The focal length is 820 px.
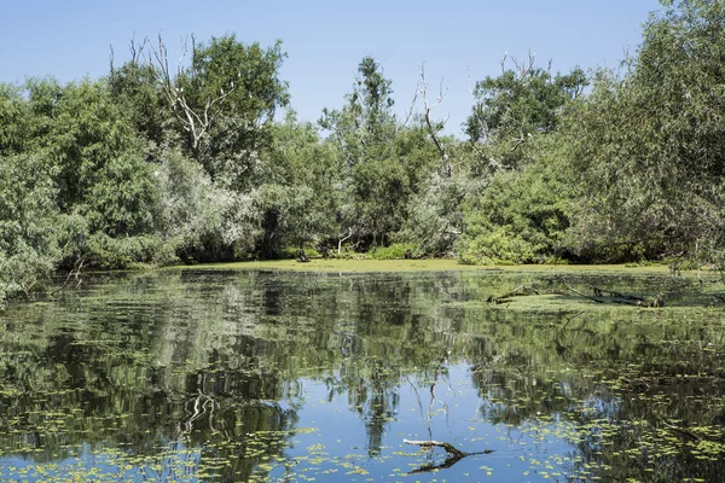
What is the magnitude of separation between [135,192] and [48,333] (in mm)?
22624

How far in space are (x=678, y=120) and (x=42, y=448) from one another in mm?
15691

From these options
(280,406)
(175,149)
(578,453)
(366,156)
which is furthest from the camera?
(366,156)

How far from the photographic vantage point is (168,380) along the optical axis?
549 inches

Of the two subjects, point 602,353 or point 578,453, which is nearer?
point 578,453

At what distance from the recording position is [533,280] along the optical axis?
113 feet

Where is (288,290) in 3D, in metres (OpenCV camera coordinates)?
(-2.90, 1.91, 32.16)

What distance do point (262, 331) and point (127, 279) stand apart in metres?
18.1

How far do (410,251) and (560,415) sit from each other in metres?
44.1

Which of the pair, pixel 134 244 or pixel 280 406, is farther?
pixel 134 244

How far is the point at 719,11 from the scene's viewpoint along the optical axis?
1980cm

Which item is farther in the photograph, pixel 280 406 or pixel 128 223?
pixel 128 223

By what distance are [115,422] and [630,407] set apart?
23.6 ft

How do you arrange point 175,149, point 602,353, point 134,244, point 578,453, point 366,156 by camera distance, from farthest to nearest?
1. point 366,156
2. point 175,149
3. point 134,244
4. point 602,353
5. point 578,453

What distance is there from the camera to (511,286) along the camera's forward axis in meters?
32.0

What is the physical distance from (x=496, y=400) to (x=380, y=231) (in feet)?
165

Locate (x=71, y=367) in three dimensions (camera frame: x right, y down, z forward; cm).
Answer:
(-533, 232, 1513)

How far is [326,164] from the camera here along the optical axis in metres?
62.8

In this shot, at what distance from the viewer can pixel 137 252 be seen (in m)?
41.9

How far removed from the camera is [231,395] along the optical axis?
41.9 ft

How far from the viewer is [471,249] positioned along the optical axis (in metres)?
46.6

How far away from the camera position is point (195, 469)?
8891 mm

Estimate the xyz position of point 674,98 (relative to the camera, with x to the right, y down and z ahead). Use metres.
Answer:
(7.61, -3.49, 20.09)
